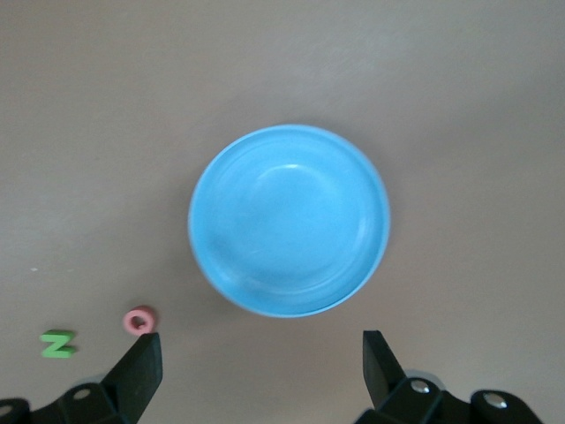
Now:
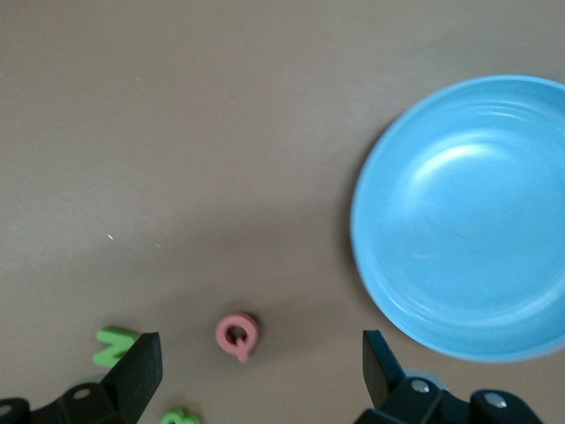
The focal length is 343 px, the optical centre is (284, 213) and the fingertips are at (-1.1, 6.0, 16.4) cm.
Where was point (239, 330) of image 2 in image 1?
[140, 319]
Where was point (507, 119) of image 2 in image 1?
[297, 150]
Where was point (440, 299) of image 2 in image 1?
[275, 280]
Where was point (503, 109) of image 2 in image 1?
[291, 143]
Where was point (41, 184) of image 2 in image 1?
out of view
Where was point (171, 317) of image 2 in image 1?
[91, 317]
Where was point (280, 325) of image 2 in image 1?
[169, 311]
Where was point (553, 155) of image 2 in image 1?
[330, 171]
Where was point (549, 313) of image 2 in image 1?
[349, 272]
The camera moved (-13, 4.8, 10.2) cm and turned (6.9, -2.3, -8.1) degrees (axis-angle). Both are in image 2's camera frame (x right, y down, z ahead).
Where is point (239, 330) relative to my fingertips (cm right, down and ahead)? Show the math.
Match in image 1: (140, 319)
Lens distortion: small
With the camera's turn undone = (140, 319) rotated by (-6.9, 2.3, 8.1) degrees = (134, 342)
Shift in x = 134 - 239 = -105 px
Pixels from centre = 134 - 284 = -150 px
Depth = (focal length × move right - pixels from centre × move ahead) / shift = (343 × (-13) - (-150) × 10.2) / (-105) = (-4459 - (-1530)) / (-105) = -2929 / (-105) = 27.9 cm
Right of the camera = (x - centre x) × depth / focal length = (239 - 284) × 27.9 / 343 = -3.7 cm
Down from the camera = (y - centre y) × depth / focal length = (330 - 213) × 27.9 / 343 = 9.5 cm
Offset = (right, down, depth) - fingertips = (-3.7, 9.5, 27.9) - (-1.1, 6.0, 16.4) = (-2.6, 3.5, 11.5) cm
Is that point where the fingertips would close? no
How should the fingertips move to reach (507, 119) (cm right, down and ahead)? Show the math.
Match in image 1: (297, 150)
Lens distortion: small
With the camera's turn undone = (297, 150) rotated by (-6.9, 2.3, 8.1) degrees = (316, 195)
Shift in x = 316 - 507 = -191 px
Pixels from centre = 316 - 284 = 32 px
Depth = (focal length × move right - pixels from centre × move ahead) / shift = (343 × (-13) - 32 × 10.2) / (-191) = (-4459 - 326.4) / (-191) = -4785.4 / (-191) = 25.1 cm
Right of the camera ≈ 16.5 cm
Down from the camera ≈ -7.0 cm
Offset = (right, down, depth) - fingertips = (16.5, -7.0, 25.1) - (-1.1, 6.0, 16.4) = (17.6, -13.0, 8.7) cm
Is that point where the fingertips would close? no
